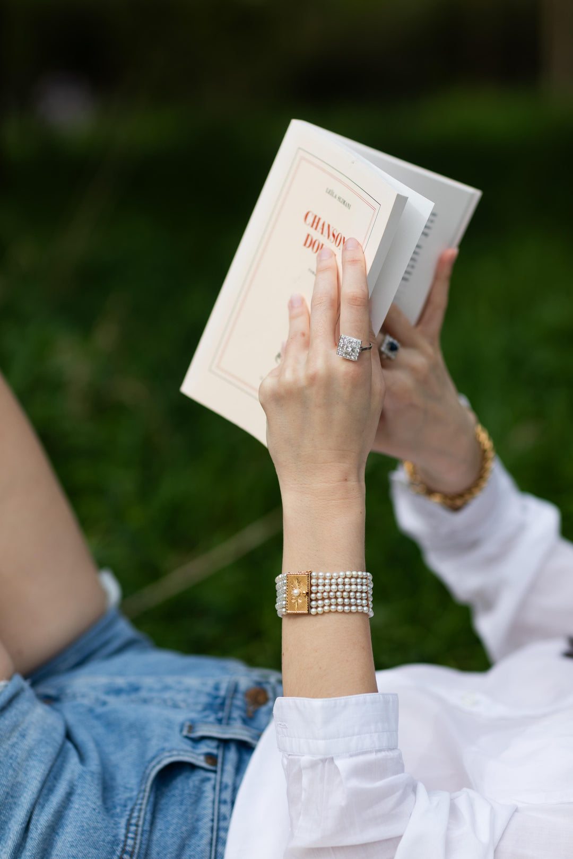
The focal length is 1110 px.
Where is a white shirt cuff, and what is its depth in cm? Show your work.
Position in the image: (337, 724)
Opposite edges: (275, 727), (397, 721)
Apparent span = √((397 − 275)² + (727 − 721)²) = 122 px
Actual span ≈ 6.9 cm
Distance = focal length × actual span ÷ apparent span = 1110 × 6.9 ÷ 122 = 62.8 cm
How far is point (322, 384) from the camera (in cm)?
64.4
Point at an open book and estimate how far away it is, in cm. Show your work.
Position in the image: (292, 243)
Opposite edges: (184, 393), (410, 166)
Apparent span = √((410 − 184)² + (393 − 166)²) = 320 px
Actual span ≈ 21.3 cm
Distance = focal length × actual span ÷ apparent span = 1110 × 21.3 ÷ 320 = 73.9 cm
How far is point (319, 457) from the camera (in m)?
0.65
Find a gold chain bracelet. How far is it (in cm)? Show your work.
Position in the image: (469, 491)
Opposite edges: (417, 494), (495, 454)
Apparent span = √((495 − 417)² + (494 − 454)²) = 88 px
Actual span ≈ 7.0 cm
Distance = focal length × actual span ÷ apparent span = 1110 × 7.0 ÷ 88 = 88.3 cm
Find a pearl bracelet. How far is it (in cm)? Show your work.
Position in the image: (324, 593)
Opposite edges: (277, 594), (371, 592)
Apparent span = √((371 − 277)² + (594 − 592)²) = 94 px
Actual span ≈ 5.4 cm
Distance = focal length × actual span ÷ apparent span = 1110 × 5.4 ÷ 94 = 63.8 cm
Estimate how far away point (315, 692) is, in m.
0.64
